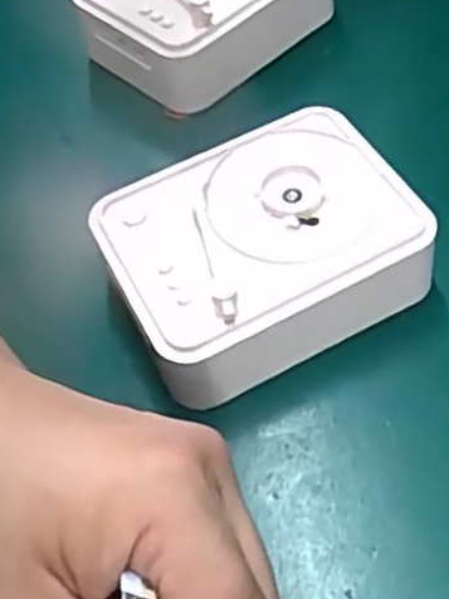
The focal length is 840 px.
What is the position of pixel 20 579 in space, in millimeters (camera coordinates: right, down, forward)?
(-49, 67, 209)

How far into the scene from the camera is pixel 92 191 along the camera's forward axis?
20.92 inches

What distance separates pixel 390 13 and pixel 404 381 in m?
0.245

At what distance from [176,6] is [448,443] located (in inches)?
10.57

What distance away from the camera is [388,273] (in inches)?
13.07

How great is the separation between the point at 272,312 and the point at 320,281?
0.024 meters

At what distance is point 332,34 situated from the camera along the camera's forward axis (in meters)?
0.483

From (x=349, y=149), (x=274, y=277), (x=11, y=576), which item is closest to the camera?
(x=11, y=576)

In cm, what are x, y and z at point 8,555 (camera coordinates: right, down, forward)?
(-5.2, 6.2, 21.0)

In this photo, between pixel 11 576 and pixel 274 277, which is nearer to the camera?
pixel 11 576

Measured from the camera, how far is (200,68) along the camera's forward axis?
1.410ft

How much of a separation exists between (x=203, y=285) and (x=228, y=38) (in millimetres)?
165

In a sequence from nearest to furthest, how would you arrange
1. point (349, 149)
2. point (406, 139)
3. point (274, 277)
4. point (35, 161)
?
point (274, 277), point (349, 149), point (406, 139), point (35, 161)

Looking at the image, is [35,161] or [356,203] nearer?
[356,203]

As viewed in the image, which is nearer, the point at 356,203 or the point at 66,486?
the point at 66,486

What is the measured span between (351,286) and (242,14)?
185 millimetres

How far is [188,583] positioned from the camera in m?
0.206

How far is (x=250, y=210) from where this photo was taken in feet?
1.151

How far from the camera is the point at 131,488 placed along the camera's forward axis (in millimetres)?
208

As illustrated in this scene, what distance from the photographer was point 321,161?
0.361 metres

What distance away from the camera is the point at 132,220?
35.8 centimetres

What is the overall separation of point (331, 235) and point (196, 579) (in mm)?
172

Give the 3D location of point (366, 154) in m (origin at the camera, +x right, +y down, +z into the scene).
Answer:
(0.063, -0.064, 0.363)
